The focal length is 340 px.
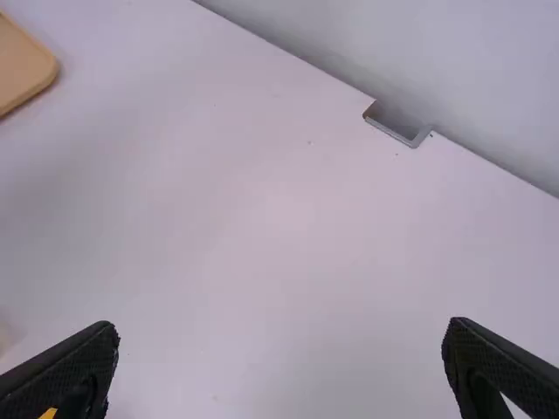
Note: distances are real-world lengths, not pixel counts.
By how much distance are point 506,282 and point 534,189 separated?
0.319 feet

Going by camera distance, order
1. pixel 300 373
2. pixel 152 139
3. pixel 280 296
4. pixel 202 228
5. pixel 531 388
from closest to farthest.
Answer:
1. pixel 531 388
2. pixel 300 373
3. pixel 280 296
4. pixel 202 228
5. pixel 152 139

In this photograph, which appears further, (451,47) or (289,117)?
(289,117)

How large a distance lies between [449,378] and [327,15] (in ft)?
1.202

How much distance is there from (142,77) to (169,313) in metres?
0.278

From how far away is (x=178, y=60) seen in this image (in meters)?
0.406

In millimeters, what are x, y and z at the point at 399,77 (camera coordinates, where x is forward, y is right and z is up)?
(351, 123, 141)

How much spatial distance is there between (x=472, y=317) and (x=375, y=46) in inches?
10.53

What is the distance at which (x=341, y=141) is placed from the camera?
0.340 meters

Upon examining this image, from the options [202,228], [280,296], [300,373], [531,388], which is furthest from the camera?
[202,228]

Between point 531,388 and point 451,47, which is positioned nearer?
point 531,388

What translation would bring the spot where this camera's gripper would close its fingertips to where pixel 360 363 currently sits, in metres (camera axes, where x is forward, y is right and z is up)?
(0.156, 0.058, -0.076)

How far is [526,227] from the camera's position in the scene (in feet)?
0.951

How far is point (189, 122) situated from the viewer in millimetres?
362

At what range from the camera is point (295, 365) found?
0.830 ft

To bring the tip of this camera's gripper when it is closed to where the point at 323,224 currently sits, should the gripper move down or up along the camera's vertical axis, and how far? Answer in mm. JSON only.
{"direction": "up", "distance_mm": 25}

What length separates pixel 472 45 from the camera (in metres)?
0.280

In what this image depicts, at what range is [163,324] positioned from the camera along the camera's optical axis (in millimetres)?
272

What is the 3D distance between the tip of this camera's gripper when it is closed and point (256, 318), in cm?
18.2

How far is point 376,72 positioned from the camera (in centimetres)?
36.7

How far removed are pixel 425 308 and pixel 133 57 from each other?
42.2 cm

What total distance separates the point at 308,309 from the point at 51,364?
0.712 ft

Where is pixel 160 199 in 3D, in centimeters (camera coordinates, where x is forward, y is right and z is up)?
(32.3, -11.3, 1.3)

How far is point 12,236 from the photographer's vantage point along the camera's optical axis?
12.37 inches

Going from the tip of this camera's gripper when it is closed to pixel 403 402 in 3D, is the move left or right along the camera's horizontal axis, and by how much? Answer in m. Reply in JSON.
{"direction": "right", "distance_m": 0.085}

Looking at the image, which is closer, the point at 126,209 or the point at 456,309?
the point at 456,309

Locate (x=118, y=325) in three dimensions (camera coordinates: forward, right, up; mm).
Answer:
(273, -130, -90)
